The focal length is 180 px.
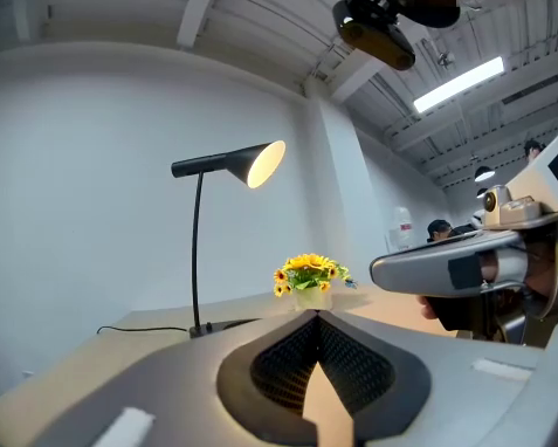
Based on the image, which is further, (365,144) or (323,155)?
(365,144)

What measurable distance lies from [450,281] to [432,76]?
9.933 ft

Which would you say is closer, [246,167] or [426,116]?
[246,167]

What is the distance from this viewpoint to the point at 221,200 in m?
1.096

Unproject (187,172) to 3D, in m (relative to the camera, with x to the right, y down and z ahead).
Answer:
(-0.251, -0.136, 0.462)

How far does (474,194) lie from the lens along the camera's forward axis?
10.549ft

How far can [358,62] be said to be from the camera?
1268 mm

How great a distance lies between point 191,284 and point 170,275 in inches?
4.74

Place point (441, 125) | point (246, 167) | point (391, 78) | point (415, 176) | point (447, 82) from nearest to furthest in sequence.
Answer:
point (246, 167) < point (447, 82) < point (391, 78) < point (441, 125) < point (415, 176)

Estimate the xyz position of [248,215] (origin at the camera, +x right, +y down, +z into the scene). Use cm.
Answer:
(-19.9, -4.9, 116.1)

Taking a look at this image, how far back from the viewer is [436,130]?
2.039 metres

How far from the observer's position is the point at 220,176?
3.686ft

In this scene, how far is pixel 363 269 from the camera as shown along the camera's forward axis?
3.929 feet

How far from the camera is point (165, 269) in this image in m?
0.868

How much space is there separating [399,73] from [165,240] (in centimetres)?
292.6

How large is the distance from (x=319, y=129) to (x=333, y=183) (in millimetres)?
573

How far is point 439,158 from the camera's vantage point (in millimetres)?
3095

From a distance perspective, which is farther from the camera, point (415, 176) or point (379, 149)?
point (415, 176)

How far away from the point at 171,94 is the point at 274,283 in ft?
4.923

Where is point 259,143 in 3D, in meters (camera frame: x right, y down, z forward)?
(-0.169, -0.621, 1.323)

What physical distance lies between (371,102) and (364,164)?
4.521ft

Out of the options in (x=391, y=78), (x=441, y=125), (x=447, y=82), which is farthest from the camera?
(x=441, y=125)

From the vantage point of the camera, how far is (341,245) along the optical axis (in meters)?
1.280
